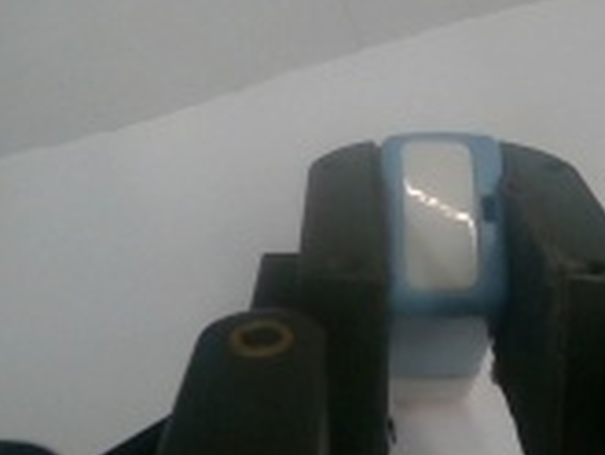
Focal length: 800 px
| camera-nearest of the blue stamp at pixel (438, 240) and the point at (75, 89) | The blue stamp at pixel (438, 240). |
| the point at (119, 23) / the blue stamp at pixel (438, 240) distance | 3.9 inches. |
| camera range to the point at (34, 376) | 5.4 inches. |
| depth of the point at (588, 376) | 3.0 inches. |
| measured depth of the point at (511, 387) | 3.5 inches. |
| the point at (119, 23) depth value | 6.5 inches. |
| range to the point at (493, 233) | 3.6 inches. |
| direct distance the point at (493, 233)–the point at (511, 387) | 0.7 inches. |
